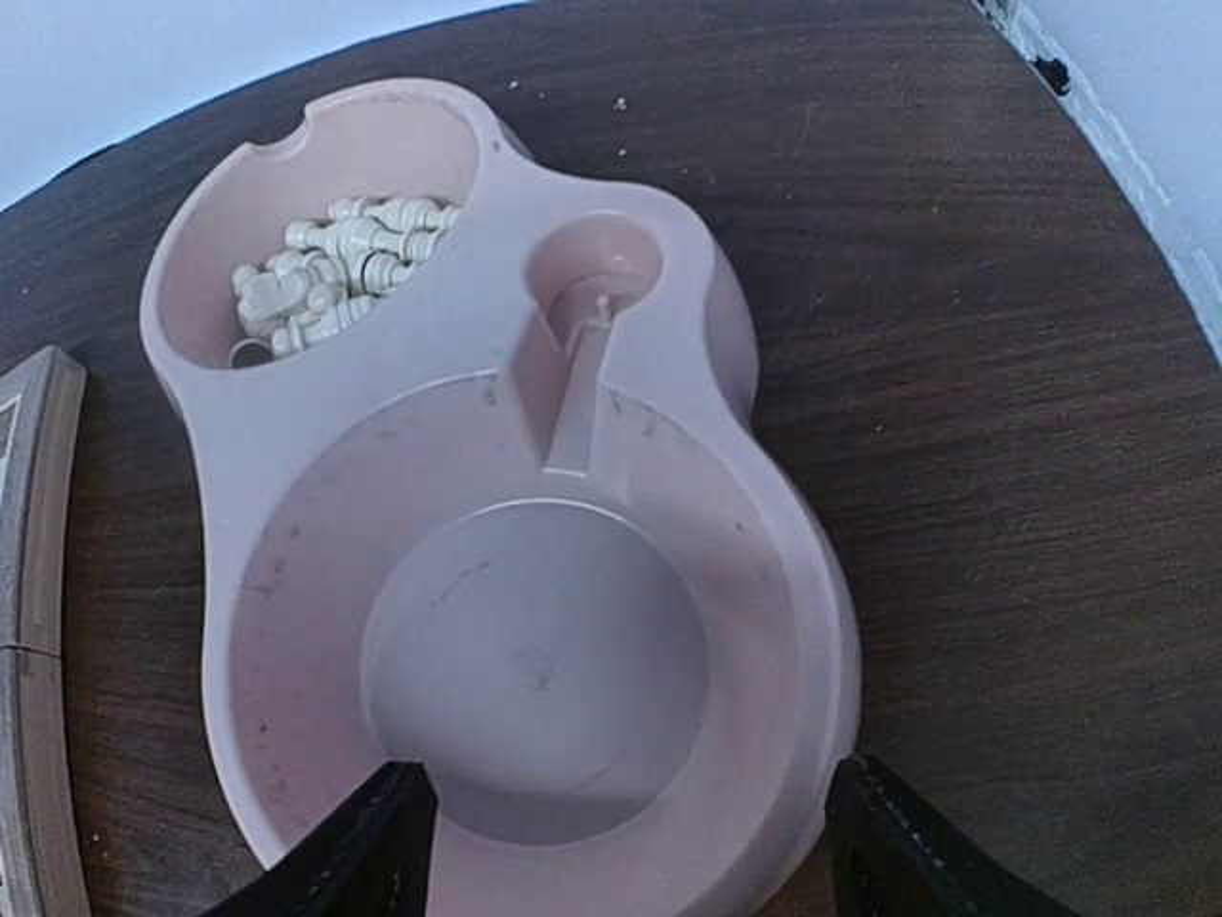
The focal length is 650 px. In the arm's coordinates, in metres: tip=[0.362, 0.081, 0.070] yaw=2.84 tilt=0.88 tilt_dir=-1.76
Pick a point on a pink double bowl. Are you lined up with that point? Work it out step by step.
Pink double bowl: at (516, 562)
Going straight down, the gripper lands at: (661, 783)
Error right in the picture ≈ -0.036 m
Error up in the picture ≈ 0.056 m
Picture right, in the arm's axes = (cos(yaw), sin(yaw)) = (cos(2.84), sin(2.84)) = (-0.955, 0.297)
Picture up, in the arm's axes = (-sin(yaw), cos(yaw)) = (-0.297, -0.955)
Move = error right * picture right + error up * picture up = -0.036 * (-0.955, 0.297) + 0.056 * (-0.297, -0.955) = (0.018, -0.064) m
Target = tip + move = (0.362, 0.081) + (0.018, -0.064) = (0.380, 0.017) m
Distance to move = sqrt(0.018^2 + (-0.064)^2) = 0.066 m
Lined up (within 0.02 m)? 0.066 >= 0.02, so no
